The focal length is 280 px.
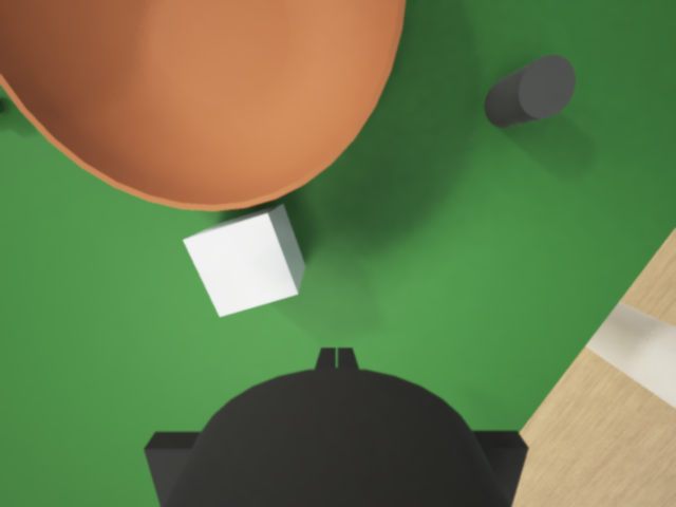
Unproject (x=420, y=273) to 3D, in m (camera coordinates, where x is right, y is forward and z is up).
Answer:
(0.060, 0.202, -0.014)

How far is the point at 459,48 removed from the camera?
0.535ft

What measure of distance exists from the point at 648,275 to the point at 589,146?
4.275 ft

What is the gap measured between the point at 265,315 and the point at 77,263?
0.442 feet

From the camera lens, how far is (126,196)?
183 mm

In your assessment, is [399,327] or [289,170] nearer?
[289,170]

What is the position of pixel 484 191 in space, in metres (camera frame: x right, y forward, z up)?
(0.098, 0.187, 0.041)

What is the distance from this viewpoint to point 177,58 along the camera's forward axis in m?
0.16

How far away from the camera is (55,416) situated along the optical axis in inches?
9.16

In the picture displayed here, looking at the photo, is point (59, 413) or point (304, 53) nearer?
point (304, 53)

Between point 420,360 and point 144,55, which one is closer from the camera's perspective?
point 144,55

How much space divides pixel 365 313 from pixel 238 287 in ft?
0.32

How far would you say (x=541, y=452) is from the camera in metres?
1.27

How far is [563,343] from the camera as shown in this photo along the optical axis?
0.727 feet

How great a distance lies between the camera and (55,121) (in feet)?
0.45

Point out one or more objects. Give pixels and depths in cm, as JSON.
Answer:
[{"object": "cylinder", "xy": [531, 92], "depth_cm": 14.1}, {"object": "block", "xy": [248, 260], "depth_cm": 14.9}, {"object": "bowl", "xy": [199, 89], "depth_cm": 16.3}]

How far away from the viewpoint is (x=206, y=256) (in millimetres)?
148

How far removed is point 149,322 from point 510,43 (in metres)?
0.30
